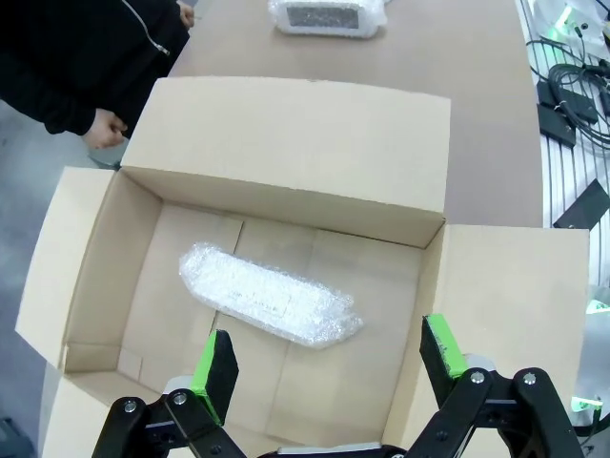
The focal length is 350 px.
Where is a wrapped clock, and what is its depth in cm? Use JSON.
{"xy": [272, 297], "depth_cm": 30.6}
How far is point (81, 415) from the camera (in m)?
0.27
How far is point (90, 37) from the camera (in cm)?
47.4
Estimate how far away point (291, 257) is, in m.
0.39
